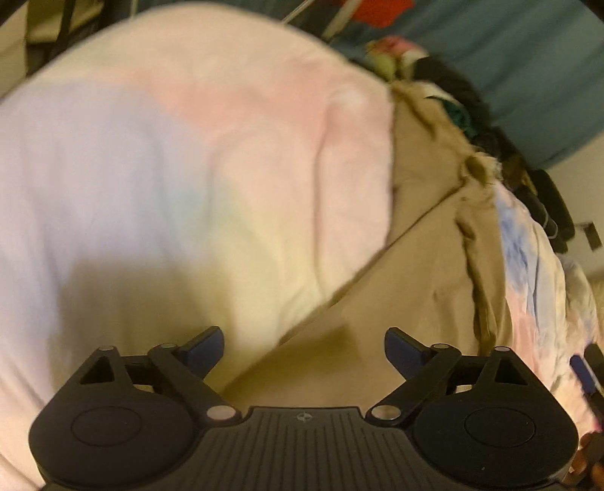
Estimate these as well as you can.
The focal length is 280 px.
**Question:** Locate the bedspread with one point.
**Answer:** (189, 170)

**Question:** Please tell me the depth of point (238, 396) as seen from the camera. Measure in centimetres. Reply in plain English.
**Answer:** That's 16.9 centimetres.

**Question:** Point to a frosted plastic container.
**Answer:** This image doesn't seem to have a frosted plastic container in it.

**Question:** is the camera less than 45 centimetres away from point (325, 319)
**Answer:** Yes.

